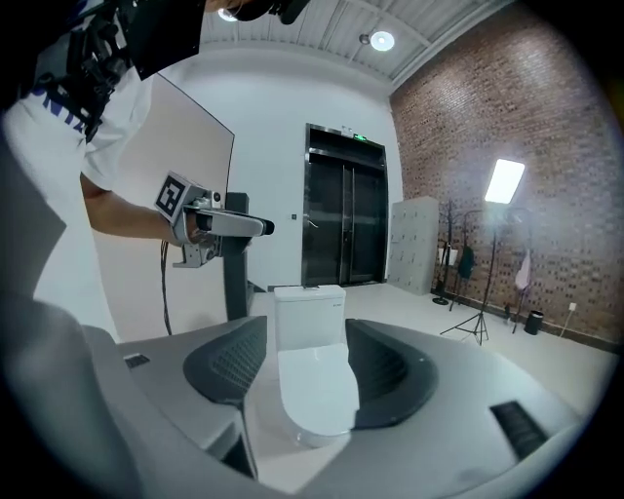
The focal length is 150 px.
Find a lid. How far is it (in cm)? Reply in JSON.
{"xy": [291, 293], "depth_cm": 67.8}
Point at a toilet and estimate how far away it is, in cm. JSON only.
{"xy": [304, 314], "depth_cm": 67.1}
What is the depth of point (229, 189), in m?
2.20
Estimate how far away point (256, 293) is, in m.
2.41
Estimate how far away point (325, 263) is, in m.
2.92
